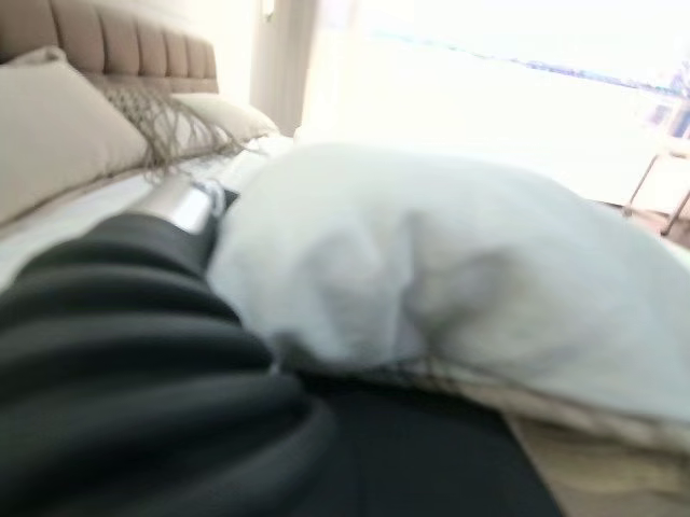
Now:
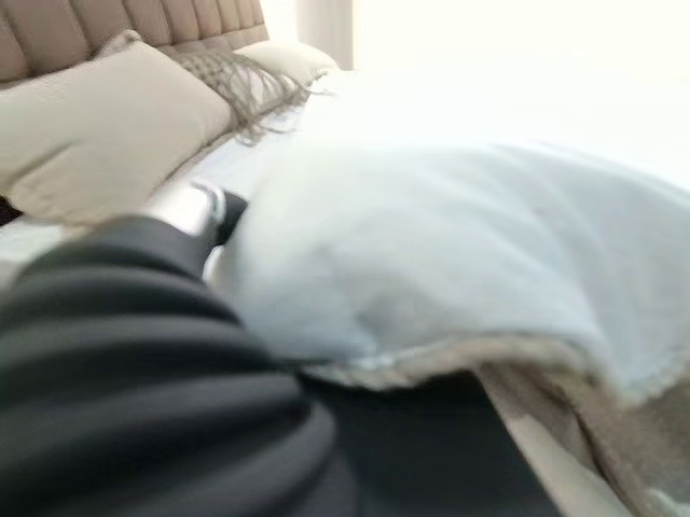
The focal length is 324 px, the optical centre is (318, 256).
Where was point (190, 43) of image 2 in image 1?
[126, 76]
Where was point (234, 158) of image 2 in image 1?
[135, 194]
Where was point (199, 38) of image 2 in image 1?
[138, 74]
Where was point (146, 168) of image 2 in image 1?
[16, 186]
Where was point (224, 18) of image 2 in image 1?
[171, 63]
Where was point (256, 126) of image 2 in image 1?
[173, 168]
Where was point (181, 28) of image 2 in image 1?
[119, 60]
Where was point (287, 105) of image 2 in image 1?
[216, 154]
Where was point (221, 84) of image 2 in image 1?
[144, 121]
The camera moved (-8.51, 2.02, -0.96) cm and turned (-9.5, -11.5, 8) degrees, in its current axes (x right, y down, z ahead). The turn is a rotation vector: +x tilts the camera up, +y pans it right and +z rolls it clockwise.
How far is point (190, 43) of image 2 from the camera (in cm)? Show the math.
Match in image 1: (126, 76)
Lens distortion: small
Corrected for the turn = (126, 76) rotated by (9.5, 11.5, -8) degrees = (165, 48)
Shift in x = 165 − 190 = -25 px
Pixels from centre = 165 − 318 = -153 px
Depth = (focal length × move right − pixels from centre × move ahead) ÷ shift = (324 × (-8.51) − (-153) × (-0.96)) ÷ (-25) = (-2757.24 − 146.88) ÷ (-25) = -2904.12 ÷ (-25) = 116.2 cm
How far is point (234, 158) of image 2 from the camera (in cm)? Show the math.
Match in image 1: (135, 194)
Lens distortion: small
Corrected for the turn = (135, 194) rotated by (9.5, 11.5, -8) degrees = (198, 165)
Shift in x = 198 − 234 = -36 px
Pixels from centre = 198 − 318 = -120 px
Depth = (focal length × move right − pixels from centre × move ahead) ÷ shift = (324 × (-8.51) − (-120) × (-0.96)) ÷ (-36) = (-2757.24 − 115.2) ÷ (-36) = -2872.44 ÷ (-36) = 79.8 cm
